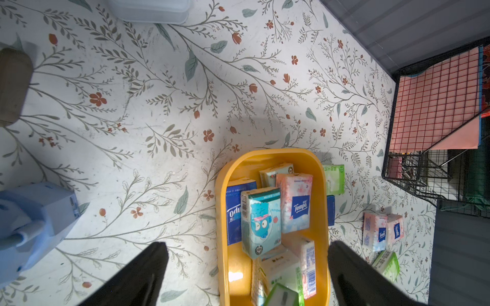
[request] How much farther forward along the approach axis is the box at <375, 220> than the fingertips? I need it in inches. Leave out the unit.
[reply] 8.2
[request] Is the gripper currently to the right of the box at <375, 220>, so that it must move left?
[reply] nope
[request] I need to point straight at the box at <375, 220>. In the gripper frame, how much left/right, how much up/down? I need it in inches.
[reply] right 11.2, down 8.0
